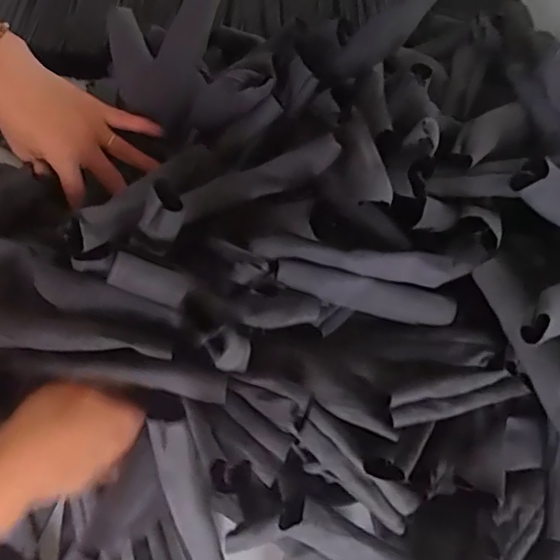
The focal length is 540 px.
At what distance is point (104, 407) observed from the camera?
0.367 meters

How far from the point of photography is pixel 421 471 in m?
0.412

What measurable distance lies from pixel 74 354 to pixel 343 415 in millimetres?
195

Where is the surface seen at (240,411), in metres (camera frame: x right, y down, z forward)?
(-0.029, 0.092, 0.390)

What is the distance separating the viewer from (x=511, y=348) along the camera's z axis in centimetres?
40.8

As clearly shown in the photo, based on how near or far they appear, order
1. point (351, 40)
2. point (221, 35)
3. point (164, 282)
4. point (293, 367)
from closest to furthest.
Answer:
point (164, 282), point (293, 367), point (351, 40), point (221, 35)

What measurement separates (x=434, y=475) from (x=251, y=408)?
0.478 ft

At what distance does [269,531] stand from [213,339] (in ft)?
0.820

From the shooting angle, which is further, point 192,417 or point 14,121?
point 14,121

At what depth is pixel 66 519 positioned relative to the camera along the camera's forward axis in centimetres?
46.6

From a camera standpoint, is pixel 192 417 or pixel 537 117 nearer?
pixel 192 417

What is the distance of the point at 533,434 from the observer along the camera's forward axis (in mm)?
434

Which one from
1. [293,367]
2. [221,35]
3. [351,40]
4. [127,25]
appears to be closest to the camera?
[293,367]

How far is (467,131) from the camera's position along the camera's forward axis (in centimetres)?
45.4

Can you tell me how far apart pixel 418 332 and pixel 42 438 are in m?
0.286

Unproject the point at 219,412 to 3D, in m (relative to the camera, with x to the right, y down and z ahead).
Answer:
(-0.044, 0.092, 0.387)

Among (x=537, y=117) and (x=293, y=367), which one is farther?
(x=537, y=117)

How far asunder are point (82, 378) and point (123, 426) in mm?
44

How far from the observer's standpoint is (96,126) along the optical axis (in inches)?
18.10

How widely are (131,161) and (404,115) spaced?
0.238 m

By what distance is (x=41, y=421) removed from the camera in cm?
33.7

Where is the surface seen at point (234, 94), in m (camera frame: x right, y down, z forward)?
(-0.038, -0.156, 0.436)

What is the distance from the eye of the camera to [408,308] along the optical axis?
0.429 meters
